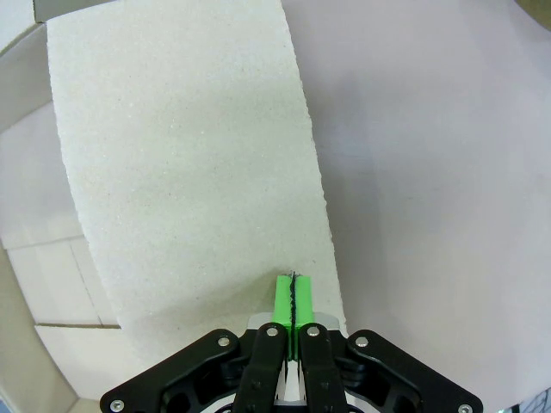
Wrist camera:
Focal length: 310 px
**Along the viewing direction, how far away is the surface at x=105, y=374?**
28.2 cm

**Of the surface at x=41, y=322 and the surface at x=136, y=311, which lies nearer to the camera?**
the surface at x=136, y=311

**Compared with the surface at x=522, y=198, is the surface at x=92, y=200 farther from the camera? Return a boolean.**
false

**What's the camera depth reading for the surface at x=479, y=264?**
21.2 cm

